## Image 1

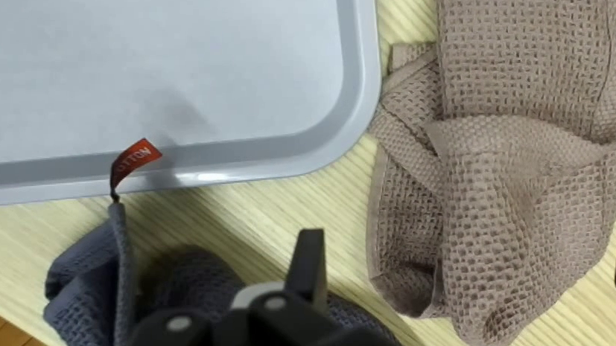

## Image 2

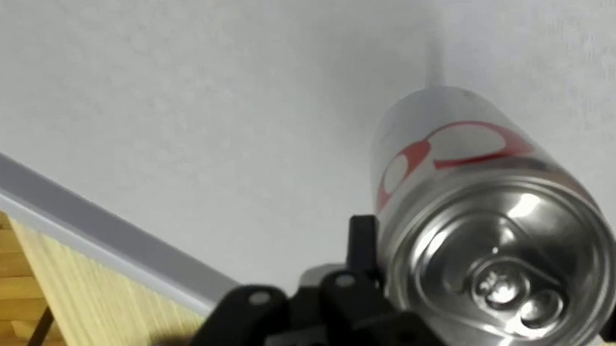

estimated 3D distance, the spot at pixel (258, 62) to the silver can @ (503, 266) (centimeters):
17.0
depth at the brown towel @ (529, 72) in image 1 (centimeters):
25.1
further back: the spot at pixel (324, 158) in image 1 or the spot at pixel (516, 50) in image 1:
spot at pixel (324, 158) in image 1
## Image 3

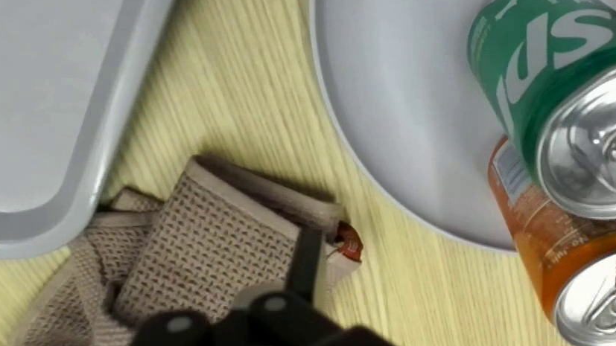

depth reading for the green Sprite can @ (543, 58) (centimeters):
16.6
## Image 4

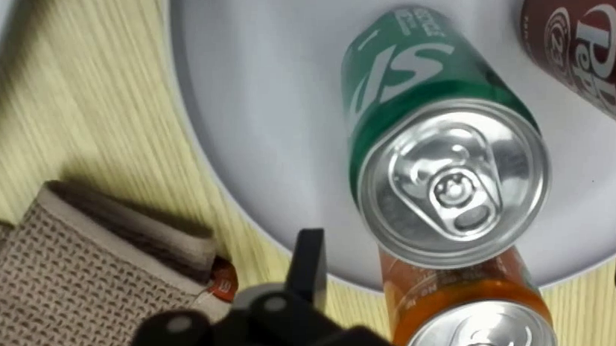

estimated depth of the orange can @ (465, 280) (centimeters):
17.4
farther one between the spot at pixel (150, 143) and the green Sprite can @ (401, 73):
spot at pixel (150, 143)
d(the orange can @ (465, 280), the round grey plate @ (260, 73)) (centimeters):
12.5
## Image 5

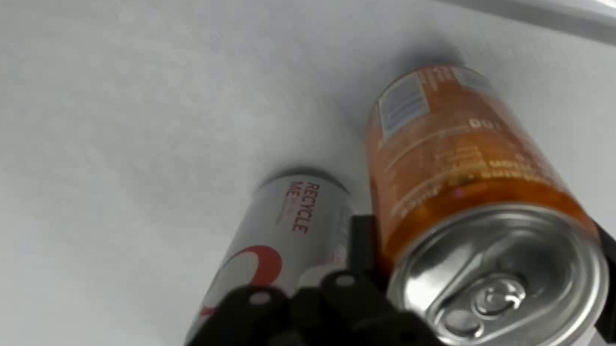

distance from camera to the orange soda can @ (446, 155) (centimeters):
14.3
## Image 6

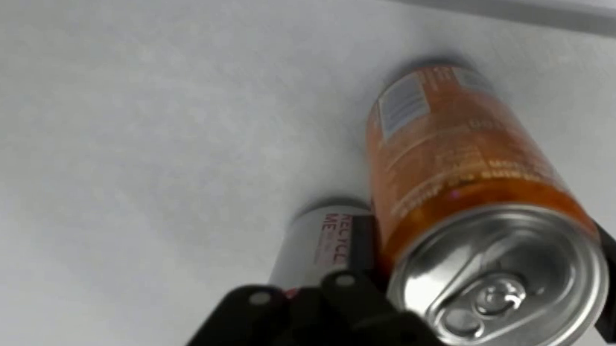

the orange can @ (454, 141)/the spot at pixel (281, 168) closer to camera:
orange can @ (454, 141)
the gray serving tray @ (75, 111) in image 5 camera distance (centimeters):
25.9
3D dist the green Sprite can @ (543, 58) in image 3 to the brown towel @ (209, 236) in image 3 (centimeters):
17.3
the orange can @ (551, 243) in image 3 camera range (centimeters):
20.0
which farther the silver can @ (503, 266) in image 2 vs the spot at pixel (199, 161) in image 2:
spot at pixel (199, 161) in image 2
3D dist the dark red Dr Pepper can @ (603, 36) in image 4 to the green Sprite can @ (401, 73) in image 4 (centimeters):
6.5
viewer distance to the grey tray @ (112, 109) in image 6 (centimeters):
24.0
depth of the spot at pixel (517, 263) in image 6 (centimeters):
13.0
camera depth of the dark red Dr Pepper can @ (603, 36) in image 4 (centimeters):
15.9
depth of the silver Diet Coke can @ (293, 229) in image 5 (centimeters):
21.2
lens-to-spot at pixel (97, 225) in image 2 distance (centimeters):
30.1
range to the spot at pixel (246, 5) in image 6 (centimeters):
21.1
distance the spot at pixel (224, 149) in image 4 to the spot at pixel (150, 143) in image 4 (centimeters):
3.8
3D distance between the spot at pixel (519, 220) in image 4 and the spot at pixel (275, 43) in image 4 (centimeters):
13.1
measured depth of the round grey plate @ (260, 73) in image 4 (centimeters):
23.9
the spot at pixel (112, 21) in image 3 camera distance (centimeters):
24.9
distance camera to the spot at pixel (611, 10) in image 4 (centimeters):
15.8
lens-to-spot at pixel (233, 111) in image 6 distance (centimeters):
23.2
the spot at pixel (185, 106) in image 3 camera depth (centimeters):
27.2
